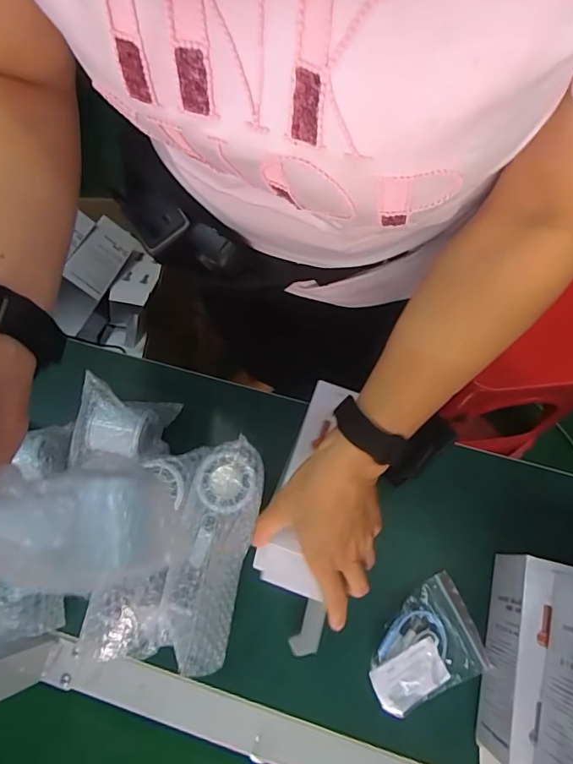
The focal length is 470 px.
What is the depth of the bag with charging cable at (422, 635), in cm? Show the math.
Edges: (371, 685), (475, 626)
Physical size ≈ 11.5 cm
Size in the image = √((475 − 371)² + (685 − 626)²) = 120 px
Depth = focal length × physical size ÷ size in the image = 470 × 11.5 ÷ 120 = 45.0 cm
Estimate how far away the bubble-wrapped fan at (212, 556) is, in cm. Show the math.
Edges: (239, 436), (183, 675)
Physical size ≈ 23.2 cm
Size in the image = √((239 − 183)² + (675 − 436)²) = 245 px
Depth = focal length × physical size ÷ size in the image = 470 × 23.2 ÷ 245 = 44.5 cm
